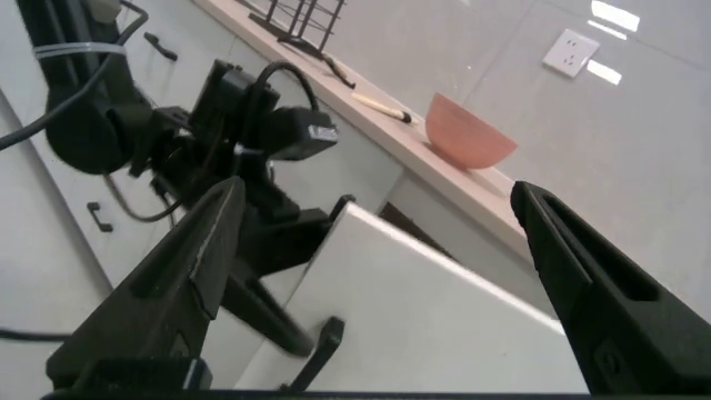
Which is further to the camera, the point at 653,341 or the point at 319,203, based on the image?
the point at 319,203

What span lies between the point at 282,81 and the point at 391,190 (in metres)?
0.250

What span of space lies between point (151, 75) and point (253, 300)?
76.0cm

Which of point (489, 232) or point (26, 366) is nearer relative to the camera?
point (489, 232)

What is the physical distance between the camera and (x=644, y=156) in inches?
31.58

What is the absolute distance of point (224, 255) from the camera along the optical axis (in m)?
0.106

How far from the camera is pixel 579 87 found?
864 millimetres

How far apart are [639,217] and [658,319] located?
0.939 m

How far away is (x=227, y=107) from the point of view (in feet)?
0.874

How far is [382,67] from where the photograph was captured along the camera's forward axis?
113.5cm

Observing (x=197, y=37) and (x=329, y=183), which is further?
(x=197, y=37)

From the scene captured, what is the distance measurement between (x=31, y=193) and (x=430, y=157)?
124.2cm

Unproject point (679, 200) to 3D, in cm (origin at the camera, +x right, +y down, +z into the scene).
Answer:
(69.9, 0.5, 77.4)

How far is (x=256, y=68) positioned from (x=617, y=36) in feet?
2.649

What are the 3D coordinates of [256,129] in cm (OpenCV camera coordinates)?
(-7.1, -5.1, 26.8)

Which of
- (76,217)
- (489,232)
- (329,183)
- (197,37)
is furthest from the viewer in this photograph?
(76,217)

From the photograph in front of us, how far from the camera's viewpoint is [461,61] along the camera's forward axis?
1.009 meters

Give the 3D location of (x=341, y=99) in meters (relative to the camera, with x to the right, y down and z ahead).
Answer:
(-0.015, -0.135, 0.497)

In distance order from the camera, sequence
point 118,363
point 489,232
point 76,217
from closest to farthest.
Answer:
1. point 118,363
2. point 489,232
3. point 76,217

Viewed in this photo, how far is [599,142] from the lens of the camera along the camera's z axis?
0.845 m

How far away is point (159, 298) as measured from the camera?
0.076m

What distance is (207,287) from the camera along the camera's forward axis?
91mm

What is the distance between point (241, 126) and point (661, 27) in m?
0.959
